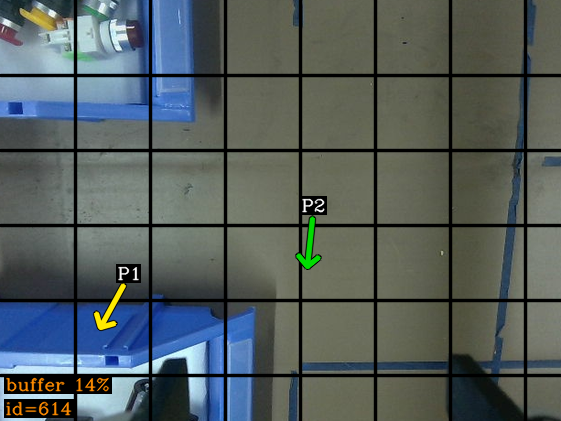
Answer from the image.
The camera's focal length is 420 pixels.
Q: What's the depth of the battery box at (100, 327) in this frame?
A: 0.412 m
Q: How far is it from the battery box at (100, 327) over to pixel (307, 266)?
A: 0.220 m
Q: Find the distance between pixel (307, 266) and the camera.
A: 0.473 m
